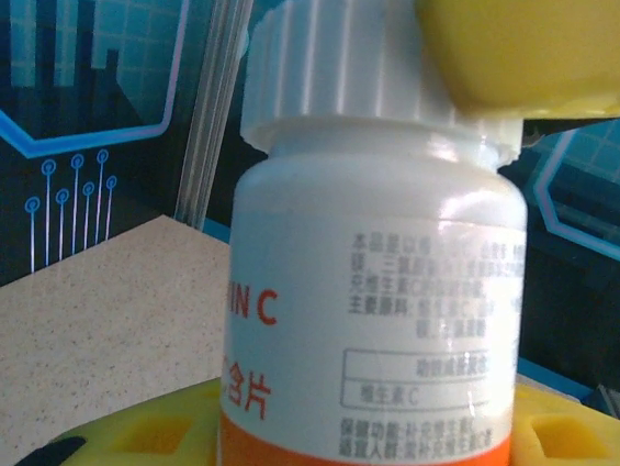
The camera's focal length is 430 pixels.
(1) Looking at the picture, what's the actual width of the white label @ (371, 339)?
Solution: 29 millimeters
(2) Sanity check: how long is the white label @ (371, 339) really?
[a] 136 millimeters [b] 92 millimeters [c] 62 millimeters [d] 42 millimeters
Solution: [d] 42 millimeters
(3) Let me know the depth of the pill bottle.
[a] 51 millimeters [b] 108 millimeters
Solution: [a] 51 millimeters
